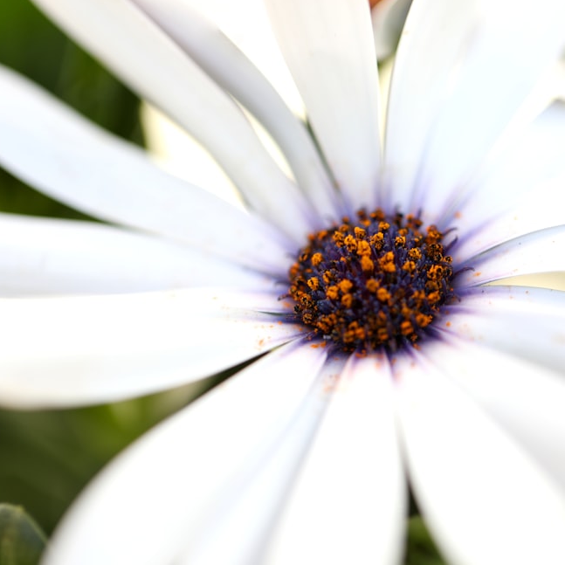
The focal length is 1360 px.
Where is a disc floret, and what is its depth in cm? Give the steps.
Pixel: (372, 281)
Edge pixels: (295, 300), (451, 260)
Span in pixels = √((451 − 295)² + (300 − 260)²) = 161 px
Real span ≈ 1.2 cm
Depth = focal length × real span ÷ span in pixels = 1360 × 1.2 ÷ 161 = 10.1 cm
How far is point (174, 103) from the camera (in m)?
0.10
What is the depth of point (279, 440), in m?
0.09
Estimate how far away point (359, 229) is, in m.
0.11
